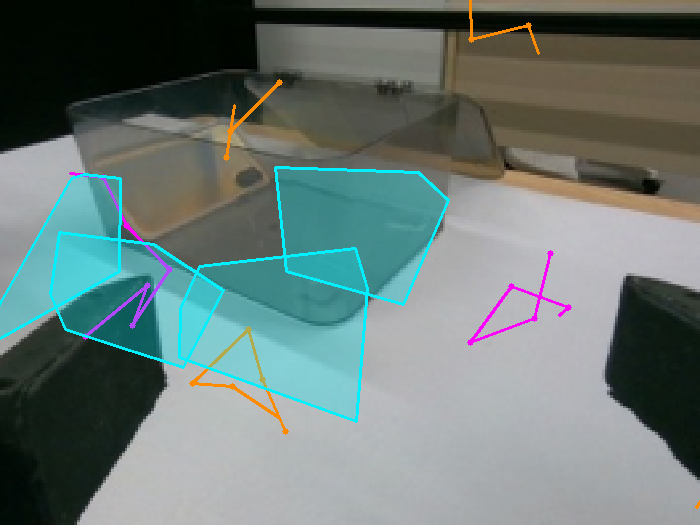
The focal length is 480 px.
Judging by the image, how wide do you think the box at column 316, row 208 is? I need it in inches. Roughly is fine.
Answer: 10 inches
